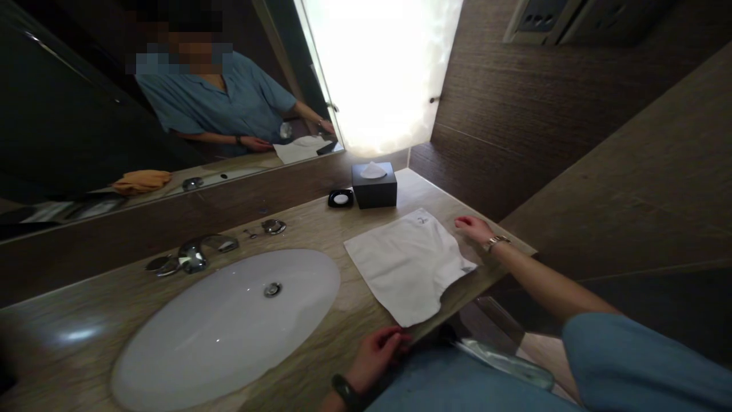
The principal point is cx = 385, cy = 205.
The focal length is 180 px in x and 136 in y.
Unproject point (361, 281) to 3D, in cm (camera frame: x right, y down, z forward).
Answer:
(-6.0, 25.6, 45.8)

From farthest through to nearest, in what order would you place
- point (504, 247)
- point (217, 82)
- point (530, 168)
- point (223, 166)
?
point (223, 166), point (217, 82), point (530, 168), point (504, 247)

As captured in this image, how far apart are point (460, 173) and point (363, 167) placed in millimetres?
305

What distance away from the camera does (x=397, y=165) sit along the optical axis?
0.801 meters

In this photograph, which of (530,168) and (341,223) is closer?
(530,168)

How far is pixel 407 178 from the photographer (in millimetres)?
760

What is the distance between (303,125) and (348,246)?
2.264 m

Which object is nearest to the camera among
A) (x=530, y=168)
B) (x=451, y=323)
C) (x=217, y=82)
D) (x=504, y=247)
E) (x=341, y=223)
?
(x=504, y=247)

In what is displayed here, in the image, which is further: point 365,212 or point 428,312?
point 365,212

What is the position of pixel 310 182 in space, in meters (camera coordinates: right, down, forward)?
(-0.262, -0.107, 0.631)

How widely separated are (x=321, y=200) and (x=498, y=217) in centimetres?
59.4

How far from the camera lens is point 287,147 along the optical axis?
953 millimetres

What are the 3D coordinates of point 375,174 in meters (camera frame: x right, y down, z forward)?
(-0.031, -0.124, 0.541)

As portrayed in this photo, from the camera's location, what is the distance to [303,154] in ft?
2.936

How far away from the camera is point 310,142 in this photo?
964 mm

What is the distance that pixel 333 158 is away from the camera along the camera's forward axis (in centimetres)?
61.0

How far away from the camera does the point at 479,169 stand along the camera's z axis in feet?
1.674

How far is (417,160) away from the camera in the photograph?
0.722m

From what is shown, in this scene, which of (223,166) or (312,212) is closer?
(312,212)

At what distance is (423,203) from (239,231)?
0.619m

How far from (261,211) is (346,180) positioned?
31.3 cm

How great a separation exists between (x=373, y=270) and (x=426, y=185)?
17.73 inches

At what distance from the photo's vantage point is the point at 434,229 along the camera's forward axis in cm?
55.8
